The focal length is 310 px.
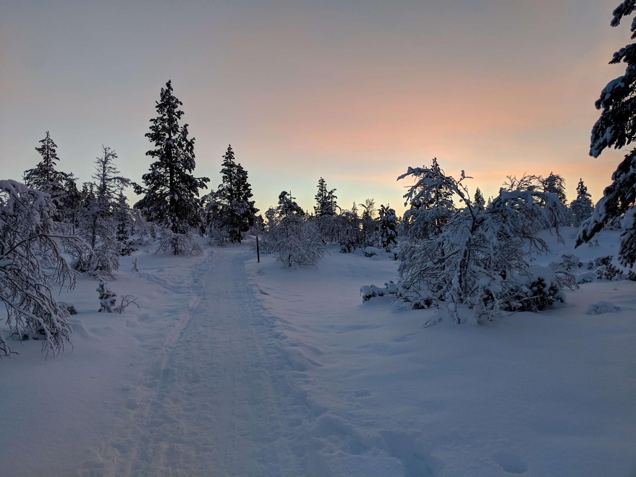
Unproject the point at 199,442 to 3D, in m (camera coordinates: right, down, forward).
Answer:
(-1.48, 2.55, 3.86)

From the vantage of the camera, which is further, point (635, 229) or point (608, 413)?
point (635, 229)

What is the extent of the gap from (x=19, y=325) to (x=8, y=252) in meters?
2.27

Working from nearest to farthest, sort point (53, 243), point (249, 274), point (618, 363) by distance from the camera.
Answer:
1. point (618, 363)
2. point (53, 243)
3. point (249, 274)

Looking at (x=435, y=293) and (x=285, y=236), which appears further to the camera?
(x=285, y=236)

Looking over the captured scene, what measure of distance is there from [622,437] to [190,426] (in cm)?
493

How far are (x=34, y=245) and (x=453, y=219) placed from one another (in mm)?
8587

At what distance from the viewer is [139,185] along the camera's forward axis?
2381 centimetres

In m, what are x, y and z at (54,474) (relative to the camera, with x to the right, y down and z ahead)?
(-2.75, 2.47, 3.23)

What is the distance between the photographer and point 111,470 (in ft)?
11.1

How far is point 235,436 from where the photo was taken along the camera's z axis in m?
3.96

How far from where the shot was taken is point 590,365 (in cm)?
464

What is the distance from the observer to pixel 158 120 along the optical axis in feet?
84.0

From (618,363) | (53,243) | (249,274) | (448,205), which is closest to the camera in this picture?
(618,363)

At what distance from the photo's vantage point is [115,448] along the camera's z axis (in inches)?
147

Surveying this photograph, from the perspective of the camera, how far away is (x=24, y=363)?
5184mm

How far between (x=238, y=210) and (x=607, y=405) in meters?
36.6

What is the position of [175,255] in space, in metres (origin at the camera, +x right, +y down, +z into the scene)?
(-11.01, 1.35, 23.89)

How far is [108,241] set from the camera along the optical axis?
14.4 meters

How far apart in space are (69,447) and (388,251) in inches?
1274

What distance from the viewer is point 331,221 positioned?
40688mm

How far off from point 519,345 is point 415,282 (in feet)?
8.54
